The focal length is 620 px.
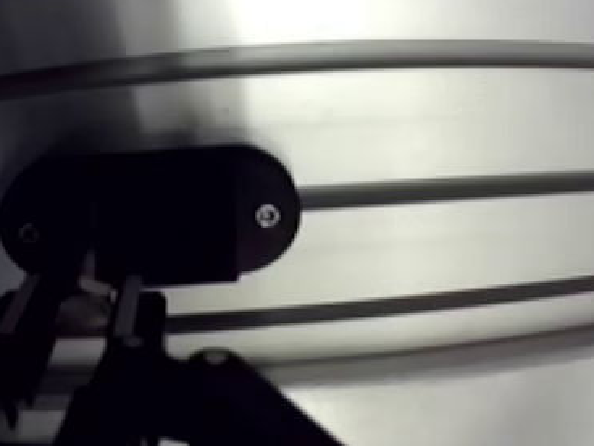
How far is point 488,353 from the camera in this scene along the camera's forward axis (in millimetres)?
259

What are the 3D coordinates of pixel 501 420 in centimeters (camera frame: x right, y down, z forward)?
(9.9, 9.1, 27.1)

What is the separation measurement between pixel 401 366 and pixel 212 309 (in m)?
0.084

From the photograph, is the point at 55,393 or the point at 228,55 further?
the point at 55,393

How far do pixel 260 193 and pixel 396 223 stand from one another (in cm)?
5.5

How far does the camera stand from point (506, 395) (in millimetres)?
262

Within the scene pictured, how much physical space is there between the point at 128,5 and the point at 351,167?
9.1 cm

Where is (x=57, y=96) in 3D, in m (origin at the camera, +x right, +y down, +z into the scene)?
(-0.076, -0.042, 0.186)

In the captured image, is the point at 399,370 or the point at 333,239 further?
the point at 399,370

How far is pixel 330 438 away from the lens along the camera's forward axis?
107 mm

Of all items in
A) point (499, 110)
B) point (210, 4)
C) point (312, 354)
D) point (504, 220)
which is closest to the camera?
point (210, 4)

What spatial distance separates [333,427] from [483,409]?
7.0 cm

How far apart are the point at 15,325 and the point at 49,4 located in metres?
0.100

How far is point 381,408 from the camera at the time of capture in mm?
256

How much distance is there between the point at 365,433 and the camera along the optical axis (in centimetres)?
26.2

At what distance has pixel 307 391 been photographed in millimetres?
248

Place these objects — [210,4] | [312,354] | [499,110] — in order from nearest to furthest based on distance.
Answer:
[210,4]
[499,110]
[312,354]

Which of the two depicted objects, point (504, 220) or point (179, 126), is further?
point (504, 220)

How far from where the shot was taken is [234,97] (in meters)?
0.195

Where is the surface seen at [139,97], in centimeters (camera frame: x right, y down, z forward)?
(-5.0, -4.0, 19.1)

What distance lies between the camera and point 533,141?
21.7 centimetres

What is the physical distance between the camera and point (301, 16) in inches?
7.30
